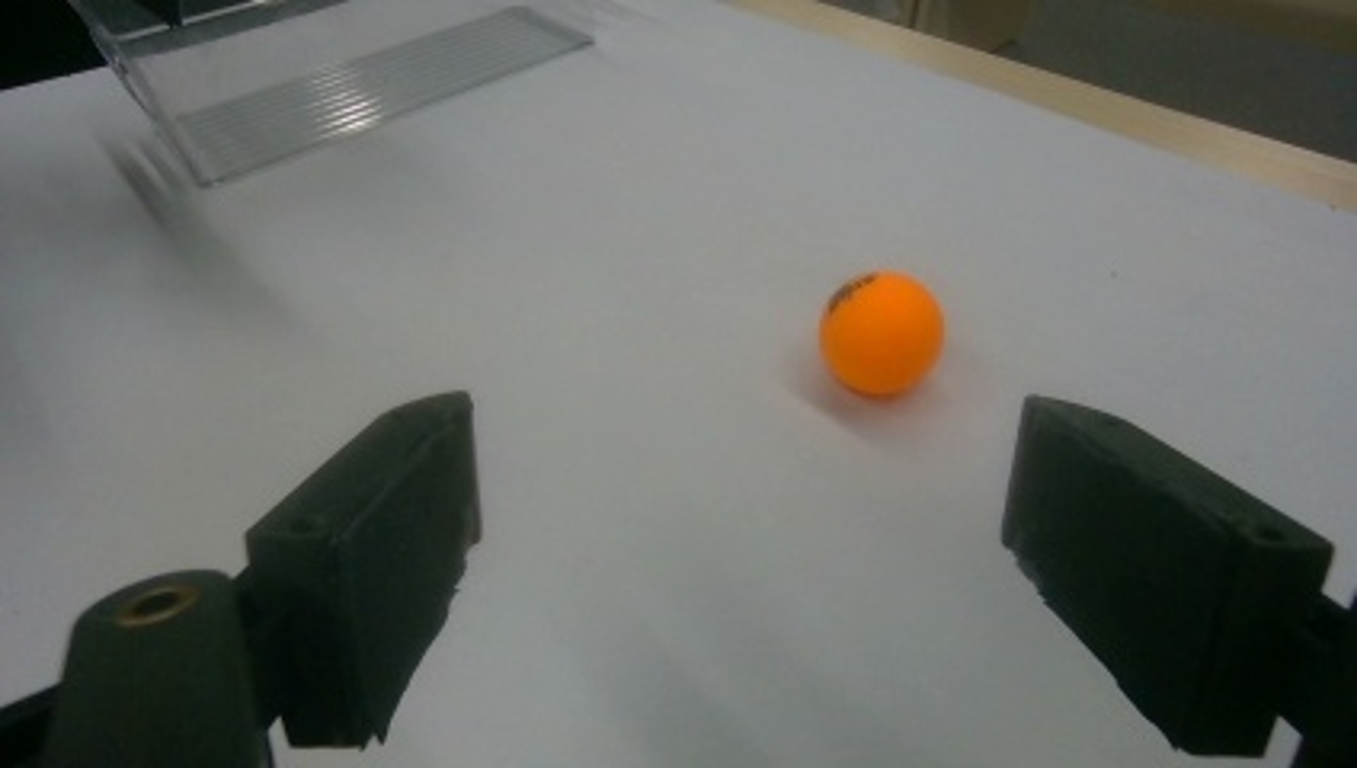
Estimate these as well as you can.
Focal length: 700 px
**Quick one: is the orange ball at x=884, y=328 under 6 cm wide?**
yes

